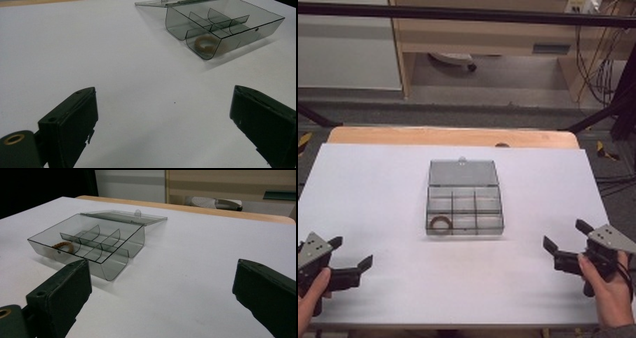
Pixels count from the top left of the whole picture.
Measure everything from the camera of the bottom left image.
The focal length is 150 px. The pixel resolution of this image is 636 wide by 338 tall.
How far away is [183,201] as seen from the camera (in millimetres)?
1914

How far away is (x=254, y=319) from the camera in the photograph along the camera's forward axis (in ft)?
0.568

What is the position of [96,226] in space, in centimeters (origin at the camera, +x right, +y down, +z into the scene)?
(-11.5, -6.3, 33.9)

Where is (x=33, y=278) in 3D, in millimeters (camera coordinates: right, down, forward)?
(-194, 42, 257)

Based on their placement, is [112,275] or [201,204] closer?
[112,275]

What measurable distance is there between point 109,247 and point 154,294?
120 millimetres

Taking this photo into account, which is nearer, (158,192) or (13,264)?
(13,264)

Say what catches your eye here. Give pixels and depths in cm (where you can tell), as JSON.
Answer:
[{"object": "box", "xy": [90, 245], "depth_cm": 29.7}, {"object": "ring", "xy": [63, 244]}]

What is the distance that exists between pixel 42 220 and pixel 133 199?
4.300ft

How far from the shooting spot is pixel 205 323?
6.87 inches

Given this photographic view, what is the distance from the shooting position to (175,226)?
361 millimetres

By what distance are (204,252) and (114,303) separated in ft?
0.586

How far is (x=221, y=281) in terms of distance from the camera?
220mm

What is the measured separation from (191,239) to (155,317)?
0.188 metres

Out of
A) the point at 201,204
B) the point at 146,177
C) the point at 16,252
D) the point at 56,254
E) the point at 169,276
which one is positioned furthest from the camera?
the point at 201,204

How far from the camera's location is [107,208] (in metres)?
0.487

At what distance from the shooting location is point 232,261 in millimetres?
250

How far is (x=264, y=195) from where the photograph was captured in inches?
44.21
